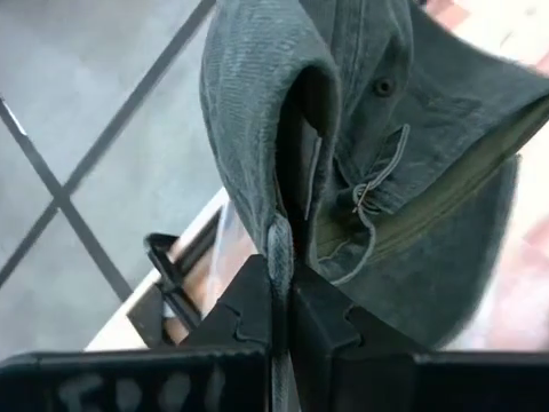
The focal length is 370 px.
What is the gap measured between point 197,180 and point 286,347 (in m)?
1.431

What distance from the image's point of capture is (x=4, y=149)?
78.44 inches

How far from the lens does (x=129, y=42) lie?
1732 mm

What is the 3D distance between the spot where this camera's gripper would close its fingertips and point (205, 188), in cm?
138.4

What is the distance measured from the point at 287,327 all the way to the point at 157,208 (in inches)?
60.10

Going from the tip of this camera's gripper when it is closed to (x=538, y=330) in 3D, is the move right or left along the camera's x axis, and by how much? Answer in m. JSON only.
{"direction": "right", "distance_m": 0.231}

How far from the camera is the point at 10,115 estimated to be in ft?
6.567

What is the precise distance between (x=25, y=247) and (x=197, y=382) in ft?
7.203

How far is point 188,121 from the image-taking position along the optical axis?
153.9cm

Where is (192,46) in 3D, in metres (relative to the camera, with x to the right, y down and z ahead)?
(-0.357, -0.693, 1.589)

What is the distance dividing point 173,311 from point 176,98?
1.310 m

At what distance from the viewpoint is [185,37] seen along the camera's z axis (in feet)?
5.279

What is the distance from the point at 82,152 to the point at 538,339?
6.118ft

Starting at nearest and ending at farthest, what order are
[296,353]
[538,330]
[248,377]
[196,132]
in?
[248,377]
[296,353]
[538,330]
[196,132]

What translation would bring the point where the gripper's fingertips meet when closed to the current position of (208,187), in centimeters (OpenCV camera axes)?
(-26.4, -9.5, 134.6)

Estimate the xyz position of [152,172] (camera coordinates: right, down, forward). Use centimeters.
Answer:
(-52.8, -14.6, 156.8)

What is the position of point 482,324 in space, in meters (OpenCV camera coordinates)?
(0.193, 0.111, 0.358)

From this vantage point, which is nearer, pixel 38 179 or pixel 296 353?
pixel 296 353

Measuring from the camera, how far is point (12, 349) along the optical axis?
68.77 inches

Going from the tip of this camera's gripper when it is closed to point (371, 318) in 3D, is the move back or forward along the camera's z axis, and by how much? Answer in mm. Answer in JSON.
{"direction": "back", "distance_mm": 39}

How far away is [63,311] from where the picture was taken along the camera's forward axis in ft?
5.415

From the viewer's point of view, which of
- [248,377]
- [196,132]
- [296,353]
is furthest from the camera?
[196,132]

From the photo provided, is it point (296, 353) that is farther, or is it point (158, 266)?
point (158, 266)

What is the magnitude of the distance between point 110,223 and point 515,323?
158.9 cm

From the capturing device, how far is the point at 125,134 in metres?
1.658

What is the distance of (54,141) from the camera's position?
6.008ft

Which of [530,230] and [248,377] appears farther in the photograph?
[530,230]
